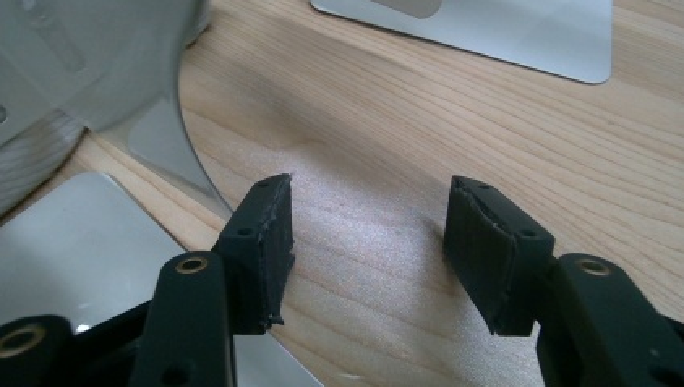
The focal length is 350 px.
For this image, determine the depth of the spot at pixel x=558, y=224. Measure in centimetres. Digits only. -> 11.3
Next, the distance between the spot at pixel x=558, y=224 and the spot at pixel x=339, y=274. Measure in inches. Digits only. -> 2.9
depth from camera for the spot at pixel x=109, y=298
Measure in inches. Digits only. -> 3.9
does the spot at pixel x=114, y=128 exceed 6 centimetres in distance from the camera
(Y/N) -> Y
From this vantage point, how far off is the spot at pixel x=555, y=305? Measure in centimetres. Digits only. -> 6.3
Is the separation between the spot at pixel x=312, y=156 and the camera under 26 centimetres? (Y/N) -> Y
